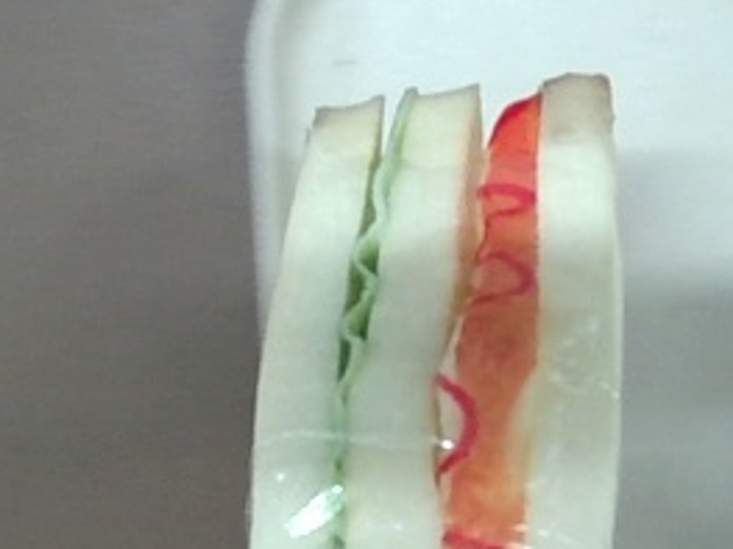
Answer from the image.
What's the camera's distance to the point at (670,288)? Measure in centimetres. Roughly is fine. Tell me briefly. Along the camera's viewing axis, the point at (670,288) is 24 centimeters out.
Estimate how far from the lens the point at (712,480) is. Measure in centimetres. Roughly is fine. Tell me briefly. From where the picture was taken, the point at (712,480) is about 24 centimeters away.
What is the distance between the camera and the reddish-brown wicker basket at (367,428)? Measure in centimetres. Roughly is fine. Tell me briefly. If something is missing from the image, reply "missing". missing
